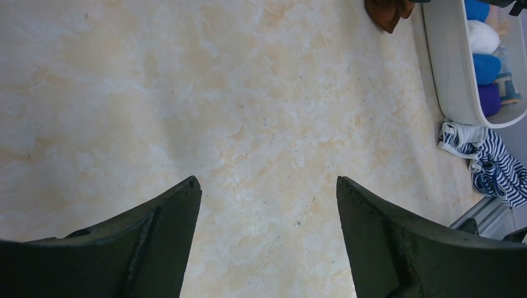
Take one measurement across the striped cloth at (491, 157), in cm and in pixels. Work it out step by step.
Physical size ≈ 10.5 cm
Edges: (472, 174), (504, 146)
Apparent size = √((504 − 472)² + (174 − 146)²) = 43 px
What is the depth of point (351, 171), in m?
0.424
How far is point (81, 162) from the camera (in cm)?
24.7
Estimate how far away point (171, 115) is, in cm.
29.0
